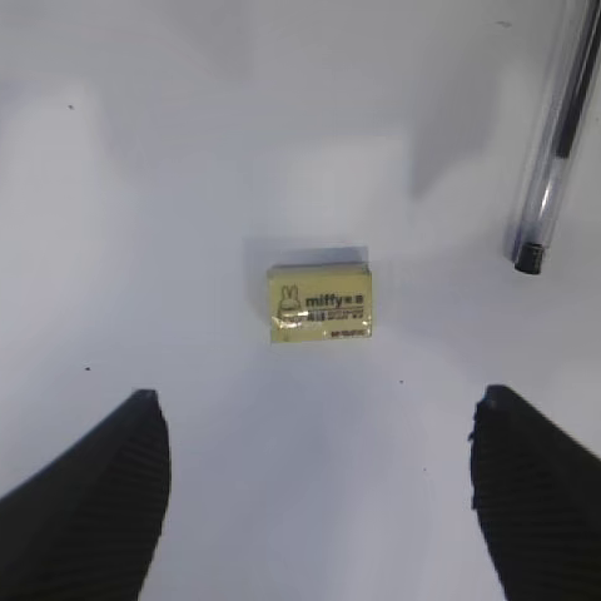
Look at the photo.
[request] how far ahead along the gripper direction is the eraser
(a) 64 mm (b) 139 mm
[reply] (a) 64 mm
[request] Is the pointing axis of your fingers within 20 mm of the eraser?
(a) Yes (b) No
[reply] (a) Yes
